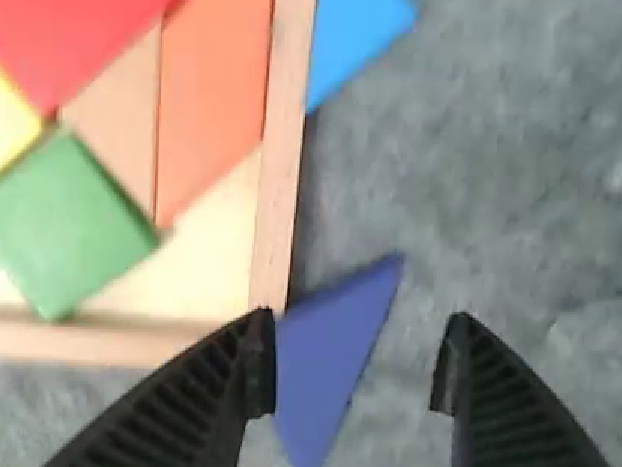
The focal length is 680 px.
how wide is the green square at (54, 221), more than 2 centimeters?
yes

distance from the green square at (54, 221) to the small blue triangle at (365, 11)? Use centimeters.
9.3 centimeters

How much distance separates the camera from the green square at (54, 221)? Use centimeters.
17.2 centimeters

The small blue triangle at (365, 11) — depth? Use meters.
0.162 meters

